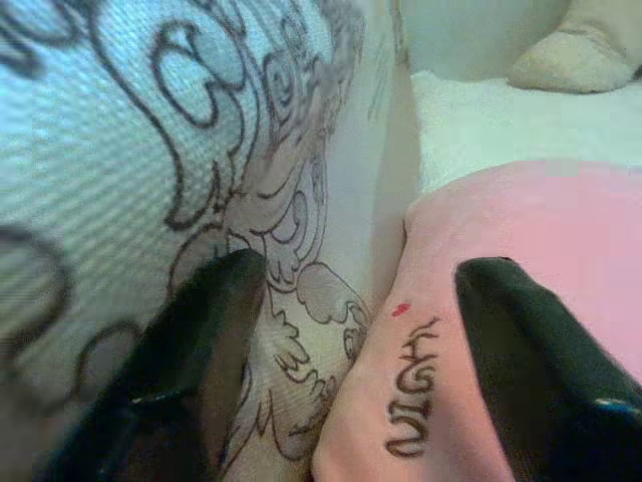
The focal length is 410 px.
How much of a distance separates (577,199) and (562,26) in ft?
2.879

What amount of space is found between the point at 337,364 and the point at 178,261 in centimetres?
10.7

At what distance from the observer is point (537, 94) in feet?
2.684

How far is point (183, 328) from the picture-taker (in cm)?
7.0

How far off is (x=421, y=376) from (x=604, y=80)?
93.7cm

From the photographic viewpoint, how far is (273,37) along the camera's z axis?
11.1 centimetres

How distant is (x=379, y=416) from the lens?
0.141m

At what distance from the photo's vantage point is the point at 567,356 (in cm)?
6.3

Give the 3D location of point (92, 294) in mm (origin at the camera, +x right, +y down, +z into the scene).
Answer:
(-36, 8, 63)

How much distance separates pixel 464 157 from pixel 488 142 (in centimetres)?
7.2

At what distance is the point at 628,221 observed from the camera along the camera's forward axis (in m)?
0.199

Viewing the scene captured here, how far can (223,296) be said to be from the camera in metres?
0.078

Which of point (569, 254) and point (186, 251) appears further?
point (569, 254)

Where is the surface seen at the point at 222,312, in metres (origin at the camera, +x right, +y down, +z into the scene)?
(-0.019, 0.013, 0.074)

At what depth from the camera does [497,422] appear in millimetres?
83

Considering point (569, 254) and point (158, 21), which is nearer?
point (158, 21)

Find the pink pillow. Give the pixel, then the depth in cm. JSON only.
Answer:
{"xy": [522, 211], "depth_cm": 21.7}
